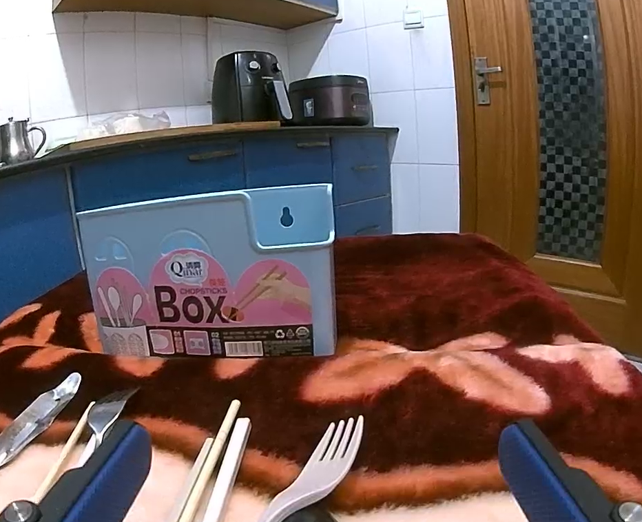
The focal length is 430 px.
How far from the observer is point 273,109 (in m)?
1.331

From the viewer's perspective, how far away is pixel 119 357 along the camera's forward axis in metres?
0.282

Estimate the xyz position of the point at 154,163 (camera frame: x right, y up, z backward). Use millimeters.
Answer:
(-363, 220, -864)

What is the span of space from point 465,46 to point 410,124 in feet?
1.260

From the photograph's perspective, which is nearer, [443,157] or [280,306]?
[280,306]

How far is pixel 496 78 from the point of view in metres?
1.317

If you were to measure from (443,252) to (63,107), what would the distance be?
1219 mm

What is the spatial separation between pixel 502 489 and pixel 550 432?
0.047 m

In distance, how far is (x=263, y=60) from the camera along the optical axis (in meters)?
1.296

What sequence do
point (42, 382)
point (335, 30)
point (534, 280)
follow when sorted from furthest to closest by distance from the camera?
point (335, 30), point (534, 280), point (42, 382)

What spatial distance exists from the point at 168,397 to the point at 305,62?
6.018ft

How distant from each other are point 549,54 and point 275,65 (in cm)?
94.4

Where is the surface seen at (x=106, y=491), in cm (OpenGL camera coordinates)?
(-4.8, -5.0, -7.5)

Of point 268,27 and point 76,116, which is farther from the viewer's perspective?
point 268,27

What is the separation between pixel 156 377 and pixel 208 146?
2.681ft

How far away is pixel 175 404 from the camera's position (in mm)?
221

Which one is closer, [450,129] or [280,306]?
[280,306]

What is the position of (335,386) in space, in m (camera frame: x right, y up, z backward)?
(0.008, -0.071, -0.233)

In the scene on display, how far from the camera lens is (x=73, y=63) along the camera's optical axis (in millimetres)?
1078

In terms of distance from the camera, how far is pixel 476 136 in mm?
1429

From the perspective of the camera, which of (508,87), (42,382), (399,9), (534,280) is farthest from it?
(399,9)

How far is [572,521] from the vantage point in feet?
0.199

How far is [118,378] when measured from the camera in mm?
251
